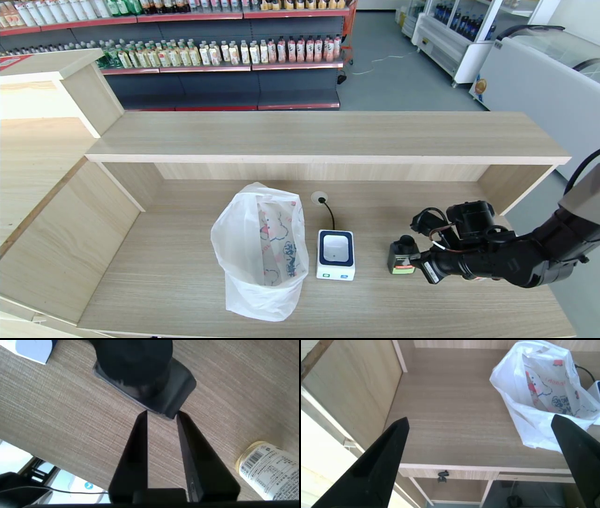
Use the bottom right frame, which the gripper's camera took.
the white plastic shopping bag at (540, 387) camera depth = 22.4 in
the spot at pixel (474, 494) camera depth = 38.6 in
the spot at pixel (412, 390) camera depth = 23.6 in
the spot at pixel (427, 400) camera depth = 22.5 in
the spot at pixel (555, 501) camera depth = 40.2 in
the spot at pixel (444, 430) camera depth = 19.9 in
